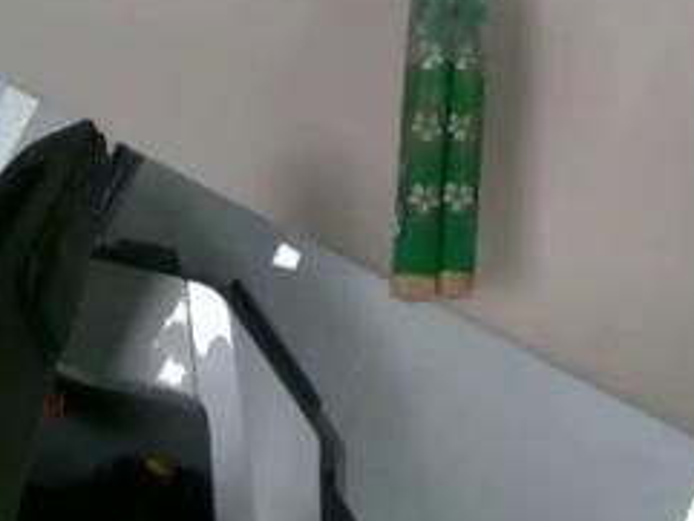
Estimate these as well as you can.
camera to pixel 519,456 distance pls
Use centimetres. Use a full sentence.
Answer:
Pixel 519,456 lies at roughly 86.5 centimetres from the camera.
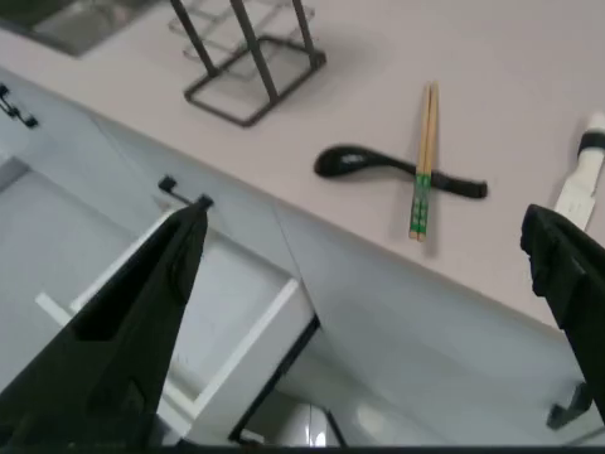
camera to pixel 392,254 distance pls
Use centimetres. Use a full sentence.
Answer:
Pixel 392,254 lies at roughly 35.2 centimetres from the camera.
